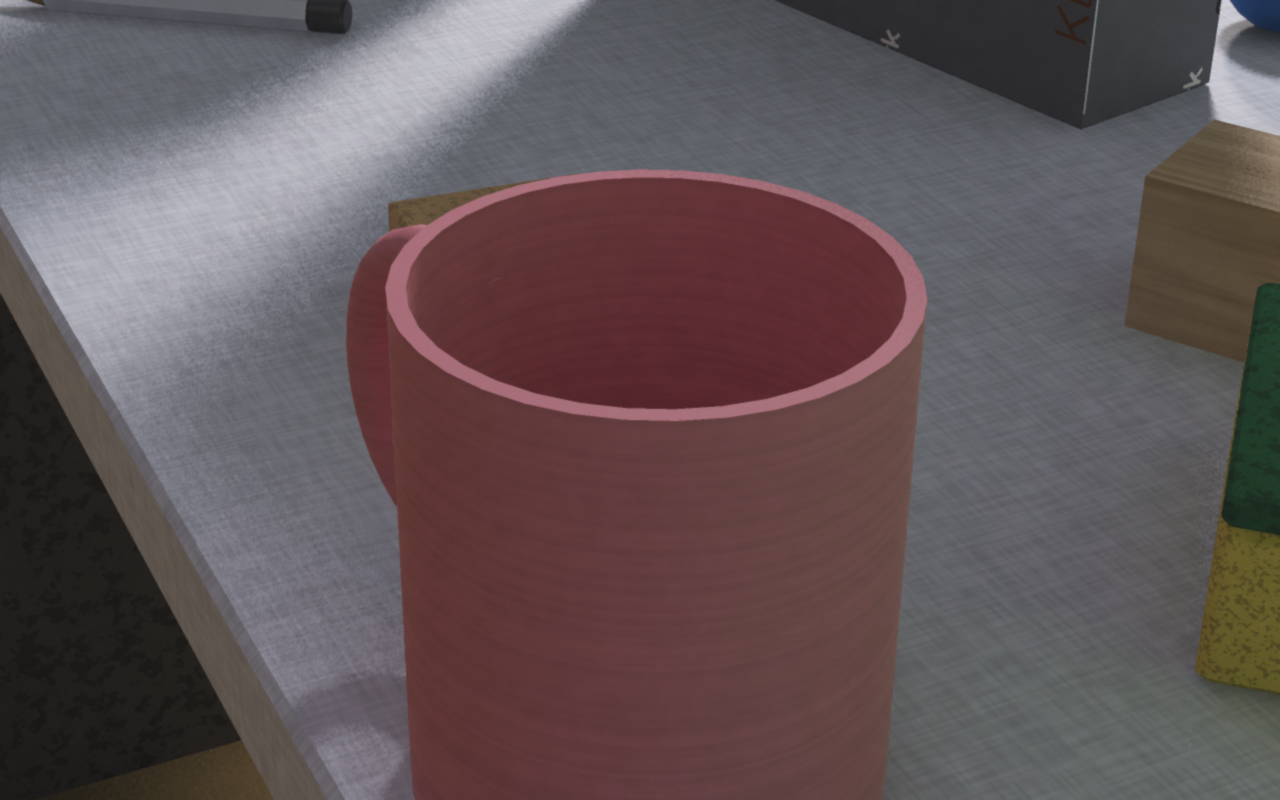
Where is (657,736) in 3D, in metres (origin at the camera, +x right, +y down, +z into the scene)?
(0.003, 0.049, 0.323)

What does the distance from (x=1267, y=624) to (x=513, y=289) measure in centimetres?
14.4

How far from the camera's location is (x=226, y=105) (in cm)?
61.8

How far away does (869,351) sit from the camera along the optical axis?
35.3 cm

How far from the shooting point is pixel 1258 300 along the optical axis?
1.442ft

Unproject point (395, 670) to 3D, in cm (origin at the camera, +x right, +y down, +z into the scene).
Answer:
(-4.4, 4.9, 39.7)

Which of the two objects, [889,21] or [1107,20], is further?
[889,21]

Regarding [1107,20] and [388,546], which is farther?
[1107,20]

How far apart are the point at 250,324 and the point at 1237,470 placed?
0.231m

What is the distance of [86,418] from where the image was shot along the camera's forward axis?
0.502m

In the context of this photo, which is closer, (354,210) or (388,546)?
(388,546)

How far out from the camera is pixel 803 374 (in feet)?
1.213

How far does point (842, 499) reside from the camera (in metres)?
0.314

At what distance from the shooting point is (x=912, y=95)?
630mm

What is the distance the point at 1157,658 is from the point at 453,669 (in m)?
0.141

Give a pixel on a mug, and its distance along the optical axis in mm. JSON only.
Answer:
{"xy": [644, 528], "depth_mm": 305}

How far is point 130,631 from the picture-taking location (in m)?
1.320

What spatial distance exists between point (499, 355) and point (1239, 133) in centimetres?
22.5
